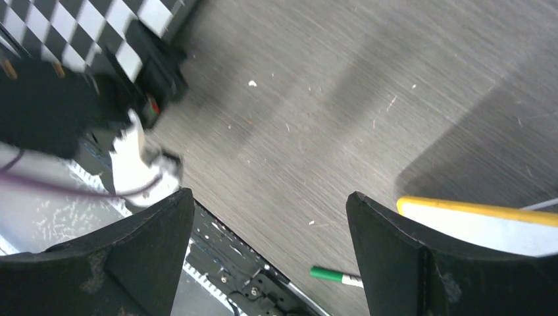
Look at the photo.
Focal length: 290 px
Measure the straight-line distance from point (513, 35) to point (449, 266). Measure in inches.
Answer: approx 10.5 inches
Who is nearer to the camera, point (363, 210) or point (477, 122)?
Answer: Pretty sure it's point (363, 210).
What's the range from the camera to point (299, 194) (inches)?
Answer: Around 13.9 inches.
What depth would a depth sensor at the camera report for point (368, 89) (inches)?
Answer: It's 11.3 inches away.
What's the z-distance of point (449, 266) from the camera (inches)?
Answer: Maybe 2.5 inches.
